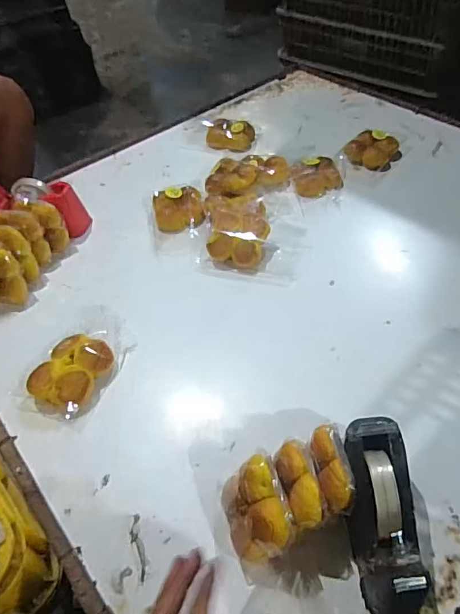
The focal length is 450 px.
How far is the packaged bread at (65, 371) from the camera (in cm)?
73.6
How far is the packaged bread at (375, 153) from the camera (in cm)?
110.2
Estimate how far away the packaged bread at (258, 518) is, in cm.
56.0
